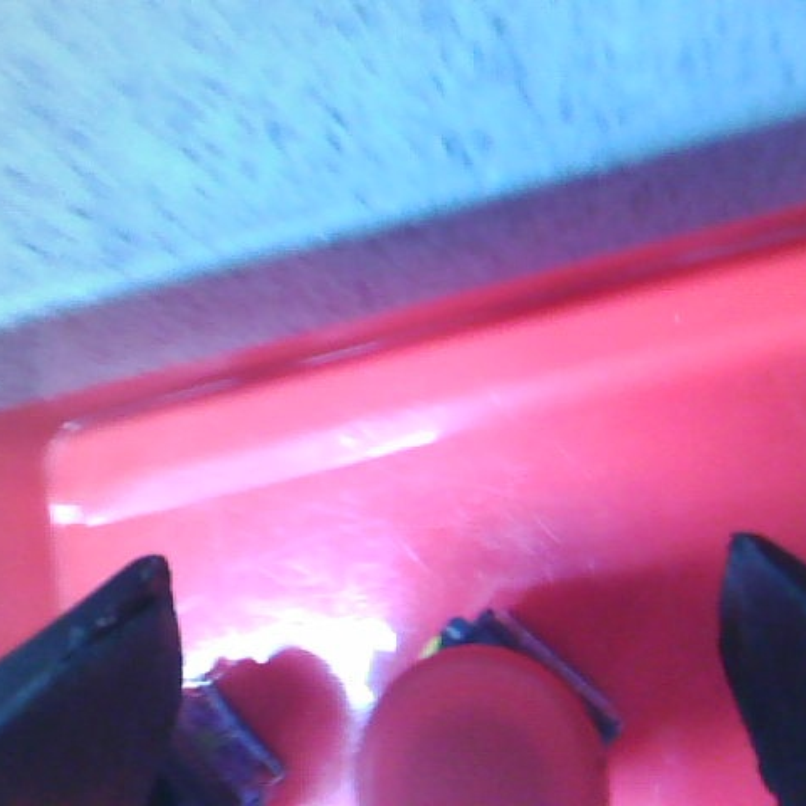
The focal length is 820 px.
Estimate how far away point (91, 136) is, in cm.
13.2
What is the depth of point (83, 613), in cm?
9.6
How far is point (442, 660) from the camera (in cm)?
11.7
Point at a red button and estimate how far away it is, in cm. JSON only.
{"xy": [481, 731], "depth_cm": 11.0}
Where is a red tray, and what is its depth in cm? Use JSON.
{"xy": [581, 437], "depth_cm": 20.1}
